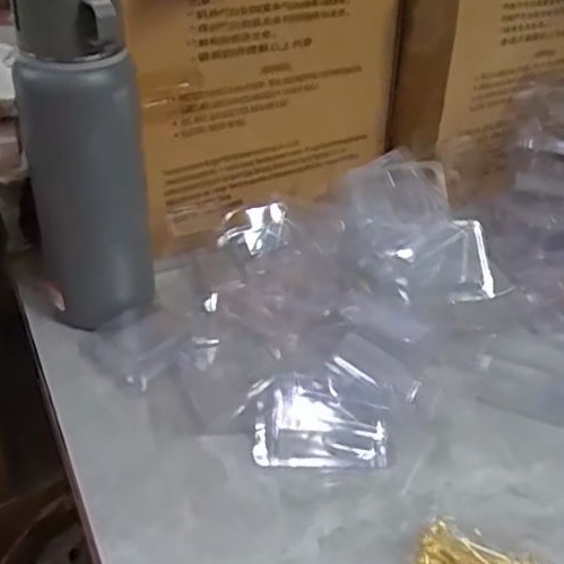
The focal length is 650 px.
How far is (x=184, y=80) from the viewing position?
55.3 centimetres

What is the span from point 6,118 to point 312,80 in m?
0.28

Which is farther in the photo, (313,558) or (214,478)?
(214,478)

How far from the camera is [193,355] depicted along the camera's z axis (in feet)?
1.63

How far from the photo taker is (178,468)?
44.5 cm

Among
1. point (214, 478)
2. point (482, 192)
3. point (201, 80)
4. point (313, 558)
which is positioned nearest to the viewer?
point (313, 558)

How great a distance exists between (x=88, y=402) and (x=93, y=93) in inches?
8.77

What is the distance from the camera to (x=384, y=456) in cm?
44.2

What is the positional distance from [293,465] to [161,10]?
36.0 cm

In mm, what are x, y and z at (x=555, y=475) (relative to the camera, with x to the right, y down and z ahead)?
(182, 128, 437)

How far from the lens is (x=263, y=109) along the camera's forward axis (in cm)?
60.9

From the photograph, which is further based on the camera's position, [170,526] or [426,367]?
[426,367]

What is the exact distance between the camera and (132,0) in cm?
49.0

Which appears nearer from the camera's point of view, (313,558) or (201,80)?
(313,558)

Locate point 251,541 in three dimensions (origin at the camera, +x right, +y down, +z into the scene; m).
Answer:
(-0.017, 0.152, 0.401)

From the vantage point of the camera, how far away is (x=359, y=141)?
2.248ft

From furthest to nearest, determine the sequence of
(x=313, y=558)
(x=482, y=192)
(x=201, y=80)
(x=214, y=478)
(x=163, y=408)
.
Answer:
(x=482, y=192), (x=201, y=80), (x=163, y=408), (x=214, y=478), (x=313, y=558)

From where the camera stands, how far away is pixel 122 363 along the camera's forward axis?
0.52 m

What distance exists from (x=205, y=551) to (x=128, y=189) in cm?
29.3

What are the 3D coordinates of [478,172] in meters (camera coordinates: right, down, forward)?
(0.221, -0.123, 0.706)

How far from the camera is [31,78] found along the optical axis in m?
0.44

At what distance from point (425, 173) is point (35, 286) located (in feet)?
1.24

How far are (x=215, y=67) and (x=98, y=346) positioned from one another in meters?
0.26
